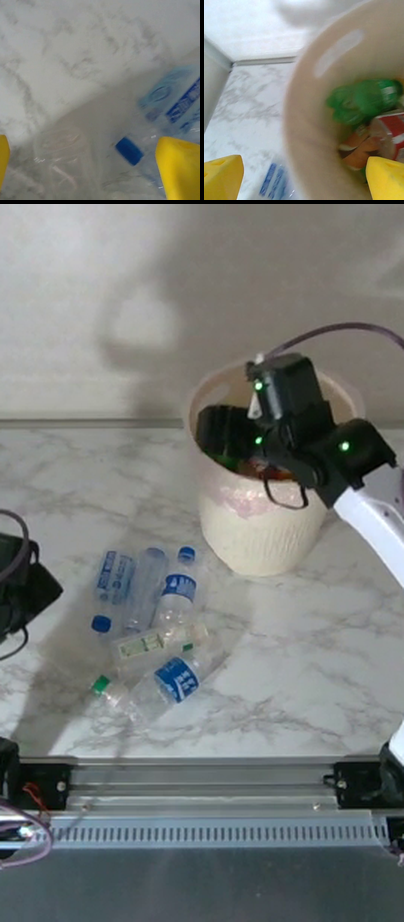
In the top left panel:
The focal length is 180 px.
Please work out how wide the blue cap @ x=129, y=150 is. Answer in centimetres.
Answer: 2.0
How long is the blue cap @ x=129, y=150 in actual size? Answer in centimetres.
Answer: 3.2
The blue cap @ x=129, y=150 and the blue label @ x=184, y=99: distance? Answer in centimetres.
Answer: 8.6
